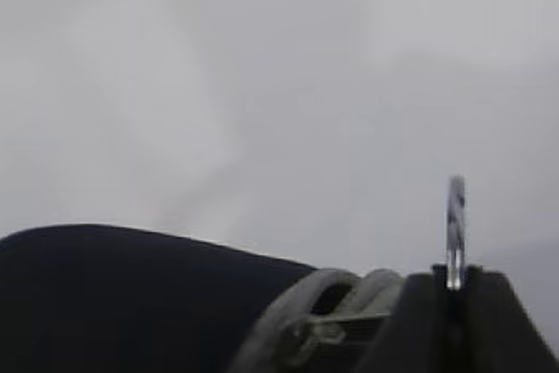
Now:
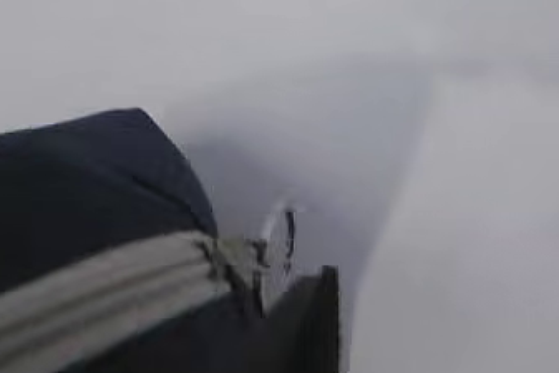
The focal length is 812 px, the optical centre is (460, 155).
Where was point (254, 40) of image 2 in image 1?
[385, 236]
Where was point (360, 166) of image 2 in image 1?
hidden
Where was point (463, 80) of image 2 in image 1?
out of view
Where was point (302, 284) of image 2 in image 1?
on the gripper
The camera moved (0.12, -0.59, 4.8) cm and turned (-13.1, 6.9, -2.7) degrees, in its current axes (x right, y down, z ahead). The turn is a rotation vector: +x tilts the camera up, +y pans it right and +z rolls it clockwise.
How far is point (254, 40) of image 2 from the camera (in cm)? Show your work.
Match in image 1: (385, 236)
Lens distortion: small
Without the rotation = (385, 236) rotated by (13.1, -6.9, 2.7) degrees = (284, 43)
Parallax in x = 284 − 254 = 30 px
Pixels from centre = 284 − 460 = -176 px
Depth = (focal length × move right − pixels from centre × move ahead) / parallax = (812 × 0.12 − (-176) × 4.8) / 30 = (97.44 − (-844.8)) / 30 = 942.24 / 30 = 31.4 cm
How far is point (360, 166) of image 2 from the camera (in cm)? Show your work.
Match in image 1: hidden, so can't triangulate
Depth by eye ≈ 29.8 cm
